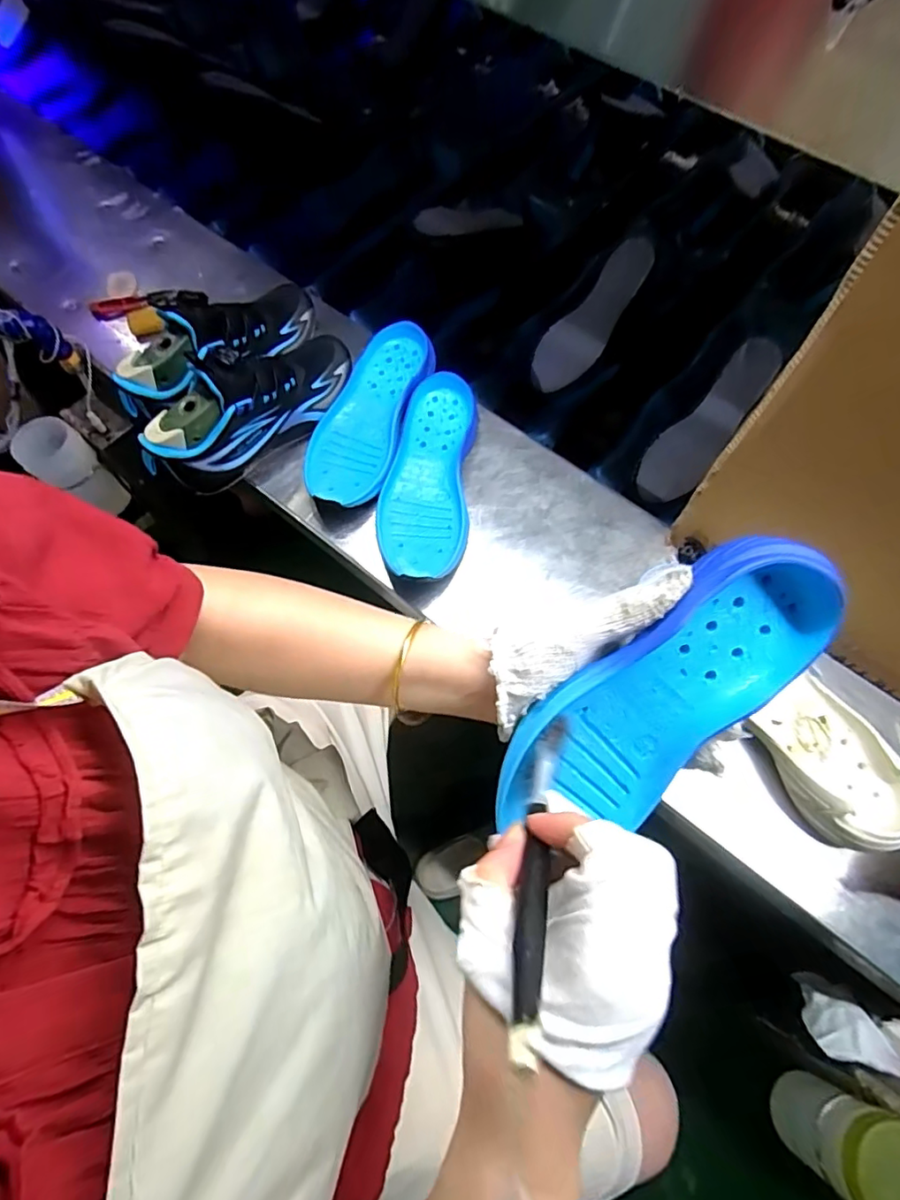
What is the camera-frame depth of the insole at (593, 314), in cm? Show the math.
Edge pixels: (653, 246), (535, 387)
True size across the view ≈ 22.7 cm
Size in pixels = √((653 - 535)² + (387 - 246)²) = 184 px
Focal length ≈ 560 px
Depth = focal length · true size / size in pixels = 560 · 22.7 / 184 = 69.1 cm
